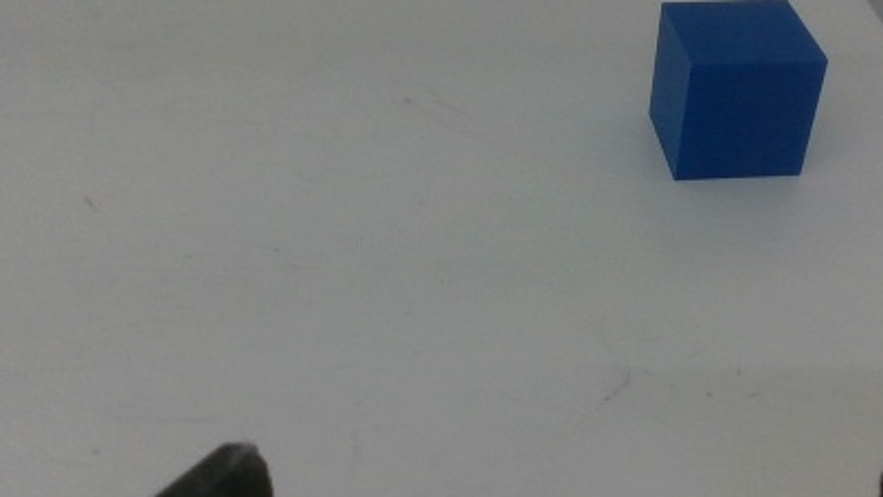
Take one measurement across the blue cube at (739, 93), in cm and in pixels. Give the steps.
Physical size ≈ 6.8 cm
Endpoints: (739, 1), (739, 177)
Size in the image = 177 - 1 = 176 px
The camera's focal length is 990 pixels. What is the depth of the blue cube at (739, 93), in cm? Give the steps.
Depth = focal length × physical size / size in the image = 990 × 6.8 / 176 = 38.2 cm
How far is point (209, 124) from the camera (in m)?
0.411
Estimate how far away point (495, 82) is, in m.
0.444
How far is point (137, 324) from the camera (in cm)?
31.7
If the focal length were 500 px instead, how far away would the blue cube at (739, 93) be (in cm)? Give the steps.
Depth = focal length × physical size / size in the image = 500 × 6.8 / 176 = 19.3 cm
